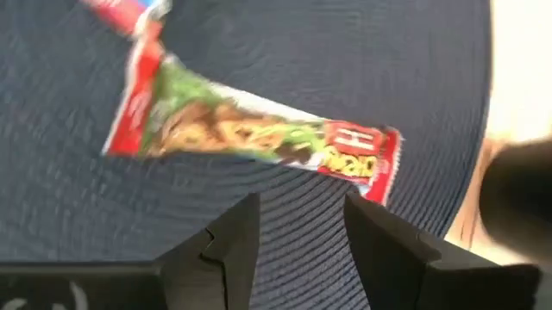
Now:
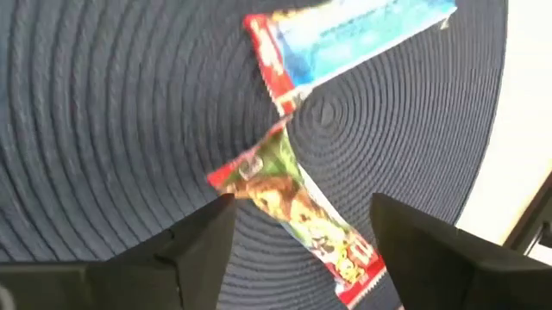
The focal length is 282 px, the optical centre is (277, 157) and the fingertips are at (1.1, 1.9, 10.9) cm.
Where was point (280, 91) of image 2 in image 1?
[131, 23]
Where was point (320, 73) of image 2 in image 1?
out of view
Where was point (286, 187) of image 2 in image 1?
[202, 112]
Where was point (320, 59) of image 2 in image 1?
out of view
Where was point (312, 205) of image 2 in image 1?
[244, 116]
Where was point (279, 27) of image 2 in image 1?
out of view
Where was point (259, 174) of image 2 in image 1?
[168, 115]
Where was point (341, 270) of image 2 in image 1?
[341, 169]
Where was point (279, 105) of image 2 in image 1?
[140, 37]
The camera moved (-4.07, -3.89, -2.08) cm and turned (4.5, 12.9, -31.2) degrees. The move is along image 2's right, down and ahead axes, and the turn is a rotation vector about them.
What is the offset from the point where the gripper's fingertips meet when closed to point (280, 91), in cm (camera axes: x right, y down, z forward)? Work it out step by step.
Match in image 1: (131, 23)
Lens distortion: small
Corrected for the turn = (131, 23) rotated by (-4.5, -12.9, 31.2) degrees = (149, -42)
Parallax in y = -42 - 91 = -133 px
Pixels from centre = -42 - 157 = -199 px
Depth = (focal length · move down - pixels from centre · move ahead) / parallax = (282 · (-3.89) - (-199) · (-2.08)) / (-133) = (-1096.98 - 413.92) / (-133) = -1510.9 / (-133) = 11.4 cm
Right of the camera = (x - centre x) · depth / focal length = (280 - 277) · 11.4 / 282 = 0.1 cm
Down from the camera = (y - centre y) · depth / focal length = (91 - 157) · 11.4 / 282 = -2.7 cm
Offset = (right, down, depth) - fingertips = (0.1, -2.7, 11.4) - (1.1, 1.9, 10.9) = (-1.0, -4.6, 0.5) cm
Is that point where the fingertips would close? no
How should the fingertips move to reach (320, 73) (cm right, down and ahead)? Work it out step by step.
Match in image 1: out of view, so can't triangulate
Estimated depth ≈ 12.1 cm
Right of the camera = (x - centre x) · depth / focal length = (320 - 277) · 12.1 / 282 = 1.8 cm
Down from the camera = (y - centre y) · depth / focal length = (73 - 157) · 12.1 / 282 = -3.6 cm
Offset = (right, down, depth) - fingertips = (1.8, -3.6, 12.1) - (1.1, 1.9, 10.9) = (0.7, -5.5, 1.2) cm
Is that point where the fingertips would close? no
